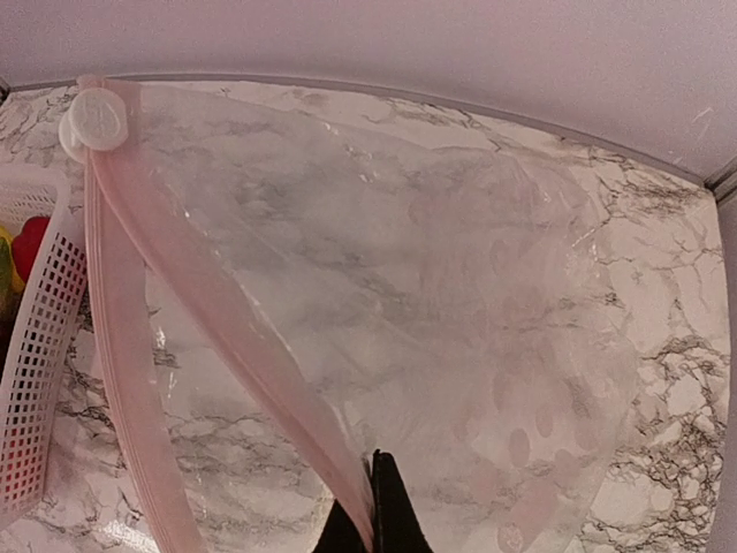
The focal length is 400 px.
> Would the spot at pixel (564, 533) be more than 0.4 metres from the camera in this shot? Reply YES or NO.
NO
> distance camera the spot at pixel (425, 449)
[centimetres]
The z-distance from the camera to the spot at pixel (425, 449) is 28.9 centimetres.
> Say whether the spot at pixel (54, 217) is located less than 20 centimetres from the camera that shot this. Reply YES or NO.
NO
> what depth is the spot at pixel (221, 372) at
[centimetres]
The z-distance from the camera to the spot at pixel (221, 372) is 31.1 centimetres.
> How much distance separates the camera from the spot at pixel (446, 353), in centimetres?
From the viewpoint of this photo, the spot at pixel (446, 353) is 31.4 centimetres away.
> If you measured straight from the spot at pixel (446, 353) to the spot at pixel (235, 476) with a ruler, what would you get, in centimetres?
distance from the spot at pixel (446, 353) to the spot at pixel (235, 476) is roughly 20.0 centimetres
